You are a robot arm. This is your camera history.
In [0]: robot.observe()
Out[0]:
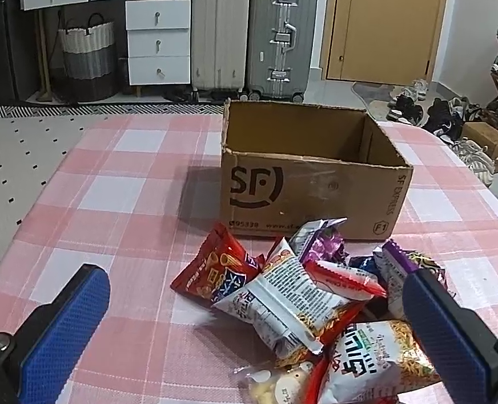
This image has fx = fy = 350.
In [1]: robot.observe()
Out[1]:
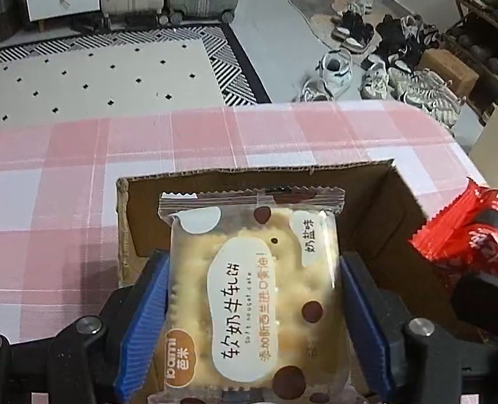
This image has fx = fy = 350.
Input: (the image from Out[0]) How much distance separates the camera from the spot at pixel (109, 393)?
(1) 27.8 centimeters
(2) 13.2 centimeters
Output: (1) 27.8 centimeters
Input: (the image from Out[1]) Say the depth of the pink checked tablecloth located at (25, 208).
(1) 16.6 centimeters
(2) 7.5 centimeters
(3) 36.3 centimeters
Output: (3) 36.3 centimeters
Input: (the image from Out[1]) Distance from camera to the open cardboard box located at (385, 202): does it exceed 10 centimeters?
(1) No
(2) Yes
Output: (2) Yes
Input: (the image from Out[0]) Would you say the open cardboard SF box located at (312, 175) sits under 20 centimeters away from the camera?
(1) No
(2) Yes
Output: (1) No
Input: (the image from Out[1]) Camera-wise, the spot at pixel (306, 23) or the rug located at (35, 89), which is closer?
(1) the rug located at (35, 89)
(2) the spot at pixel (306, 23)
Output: (1) the rug located at (35, 89)
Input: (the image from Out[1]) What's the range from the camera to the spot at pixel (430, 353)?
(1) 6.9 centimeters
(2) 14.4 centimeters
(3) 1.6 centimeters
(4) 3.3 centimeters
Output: (1) 6.9 centimeters
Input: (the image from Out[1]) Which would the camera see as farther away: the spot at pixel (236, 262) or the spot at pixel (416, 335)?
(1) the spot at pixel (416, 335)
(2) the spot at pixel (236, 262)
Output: (2) the spot at pixel (236, 262)
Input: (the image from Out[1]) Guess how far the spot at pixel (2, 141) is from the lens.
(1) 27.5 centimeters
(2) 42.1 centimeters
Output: (2) 42.1 centimeters
